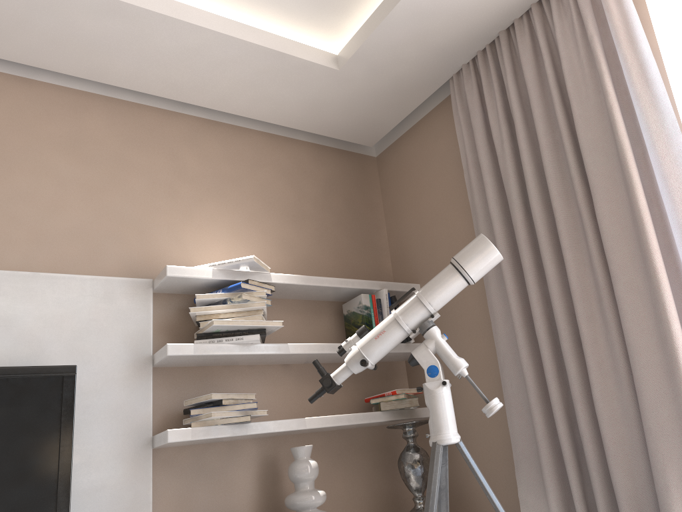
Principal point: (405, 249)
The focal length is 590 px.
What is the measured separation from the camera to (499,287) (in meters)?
2.59

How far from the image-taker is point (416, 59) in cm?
283

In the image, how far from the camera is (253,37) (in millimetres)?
2577

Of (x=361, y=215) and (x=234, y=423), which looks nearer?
(x=234, y=423)

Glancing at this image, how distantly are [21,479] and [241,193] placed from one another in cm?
156

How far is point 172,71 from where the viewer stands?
8.72 feet

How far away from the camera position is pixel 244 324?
244cm

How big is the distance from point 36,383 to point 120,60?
1385 millimetres

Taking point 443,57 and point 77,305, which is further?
point 443,57

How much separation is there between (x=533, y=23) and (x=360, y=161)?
4.50ft

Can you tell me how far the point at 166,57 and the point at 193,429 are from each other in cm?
158

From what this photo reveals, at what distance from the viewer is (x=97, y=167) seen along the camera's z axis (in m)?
2.61

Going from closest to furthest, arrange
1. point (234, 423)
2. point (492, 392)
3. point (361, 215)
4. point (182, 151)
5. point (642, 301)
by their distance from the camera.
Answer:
point (642, 301)
point (234, 423)
point (492, 392)
point (182, 151)
point (361, 215)

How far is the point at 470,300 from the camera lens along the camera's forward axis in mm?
2870

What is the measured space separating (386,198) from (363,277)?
21.4 inches

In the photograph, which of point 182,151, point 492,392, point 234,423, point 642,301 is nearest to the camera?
point 642,301

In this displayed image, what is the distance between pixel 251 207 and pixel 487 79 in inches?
52.8

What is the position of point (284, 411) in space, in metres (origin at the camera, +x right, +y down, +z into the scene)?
(-0.56, 0.75, 2.73)

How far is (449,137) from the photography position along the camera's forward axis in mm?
3112

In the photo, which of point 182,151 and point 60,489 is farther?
point 182,151

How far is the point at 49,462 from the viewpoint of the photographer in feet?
6.49

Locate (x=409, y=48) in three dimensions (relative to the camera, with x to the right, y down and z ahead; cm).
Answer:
(2, -94, 274)

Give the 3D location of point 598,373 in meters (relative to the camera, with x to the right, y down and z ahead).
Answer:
(0.67, 0.43, 2.03)
